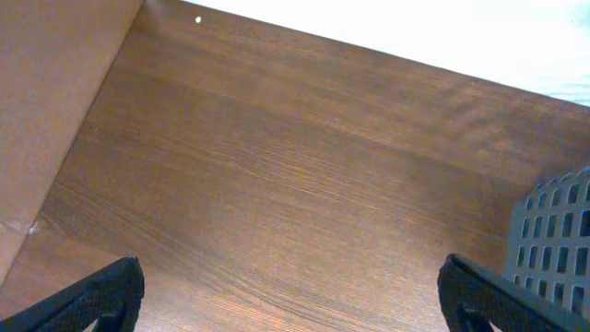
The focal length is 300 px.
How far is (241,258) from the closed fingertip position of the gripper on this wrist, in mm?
344

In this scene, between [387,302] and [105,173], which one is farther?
[105,173]

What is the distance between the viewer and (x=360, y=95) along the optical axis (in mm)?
465

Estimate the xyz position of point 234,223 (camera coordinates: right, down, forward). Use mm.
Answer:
(-88, 81, 429)

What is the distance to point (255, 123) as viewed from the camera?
462 mm

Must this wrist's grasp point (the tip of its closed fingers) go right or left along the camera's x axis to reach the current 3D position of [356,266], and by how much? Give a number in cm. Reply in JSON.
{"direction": "right", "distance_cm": 8.3}

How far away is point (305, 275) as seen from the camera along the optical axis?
0.409 m

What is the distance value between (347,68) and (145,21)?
355 millimetres

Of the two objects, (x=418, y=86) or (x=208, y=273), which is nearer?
(x=208, y=273)

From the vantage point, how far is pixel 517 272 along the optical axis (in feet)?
1.176

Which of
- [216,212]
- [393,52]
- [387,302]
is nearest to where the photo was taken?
[387,302]

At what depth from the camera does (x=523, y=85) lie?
451 millimetres

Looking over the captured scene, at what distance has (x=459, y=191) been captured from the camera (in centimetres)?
42.6

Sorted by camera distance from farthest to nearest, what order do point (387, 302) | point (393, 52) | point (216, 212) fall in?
1. point (393, 52)
2. point (216, 212)
3. point (387, 302)

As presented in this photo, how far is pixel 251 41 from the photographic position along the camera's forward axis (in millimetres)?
494

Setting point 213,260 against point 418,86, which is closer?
point 213,260

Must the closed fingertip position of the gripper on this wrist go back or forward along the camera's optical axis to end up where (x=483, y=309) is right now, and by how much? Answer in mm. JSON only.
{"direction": "back", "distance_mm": 21}

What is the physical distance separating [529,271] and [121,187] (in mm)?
544

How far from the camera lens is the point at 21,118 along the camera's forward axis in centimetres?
38.1

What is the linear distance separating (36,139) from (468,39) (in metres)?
0.609

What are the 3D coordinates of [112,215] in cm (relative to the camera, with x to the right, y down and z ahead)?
(-27.1, 7.2, 43.9)

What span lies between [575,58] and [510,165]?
0.153 meters

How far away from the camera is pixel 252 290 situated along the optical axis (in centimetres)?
40.8

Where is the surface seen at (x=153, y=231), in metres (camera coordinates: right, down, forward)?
(-0.206, 0.094, 0.431)

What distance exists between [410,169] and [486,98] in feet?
0.548

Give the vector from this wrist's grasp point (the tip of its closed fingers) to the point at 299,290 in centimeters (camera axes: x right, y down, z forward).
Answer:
(0.5, 13.3, 31.0)

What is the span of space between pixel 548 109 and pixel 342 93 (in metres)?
0.312
